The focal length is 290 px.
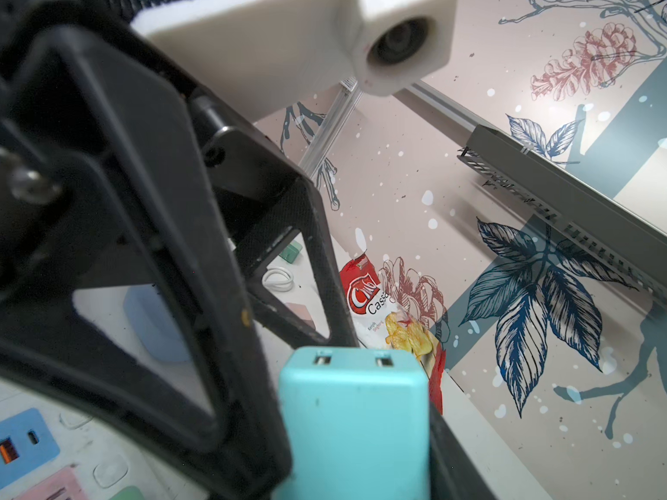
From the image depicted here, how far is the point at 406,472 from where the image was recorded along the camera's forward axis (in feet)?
0.23

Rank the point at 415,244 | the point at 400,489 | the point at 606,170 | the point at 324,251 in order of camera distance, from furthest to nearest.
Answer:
the point at 415,244 > the point at 606,170 > the point at 324,251 > the point at 400,489

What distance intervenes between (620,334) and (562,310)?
0.289ft

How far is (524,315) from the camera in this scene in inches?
22.19

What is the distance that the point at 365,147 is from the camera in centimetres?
80.2

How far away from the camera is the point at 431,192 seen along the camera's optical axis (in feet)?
2.27

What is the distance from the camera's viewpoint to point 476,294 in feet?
2.03

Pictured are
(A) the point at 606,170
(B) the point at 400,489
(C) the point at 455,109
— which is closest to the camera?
(B) the point at 400,489

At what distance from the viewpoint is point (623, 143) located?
0.49 meters

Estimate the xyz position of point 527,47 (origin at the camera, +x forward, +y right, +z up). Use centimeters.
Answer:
(58.6, 40.9, 39.9)

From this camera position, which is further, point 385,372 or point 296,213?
point 296,213

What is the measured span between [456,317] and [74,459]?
2.057 ft

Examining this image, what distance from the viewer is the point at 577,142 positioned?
53.0cm

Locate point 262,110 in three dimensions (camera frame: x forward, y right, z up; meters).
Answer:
(0.114, -0.027, 0.051)

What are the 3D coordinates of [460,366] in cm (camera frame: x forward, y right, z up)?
(62.5, 28.1, -24.1)

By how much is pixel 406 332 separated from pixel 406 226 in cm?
28.4

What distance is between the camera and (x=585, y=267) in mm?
512

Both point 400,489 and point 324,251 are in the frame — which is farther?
point 324,251

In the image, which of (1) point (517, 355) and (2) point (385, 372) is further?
(1) point (517, 355)

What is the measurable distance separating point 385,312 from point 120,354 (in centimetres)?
50.4

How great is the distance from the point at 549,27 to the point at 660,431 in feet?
2.36

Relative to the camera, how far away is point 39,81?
0.158 feet

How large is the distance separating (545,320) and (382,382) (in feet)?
2.05
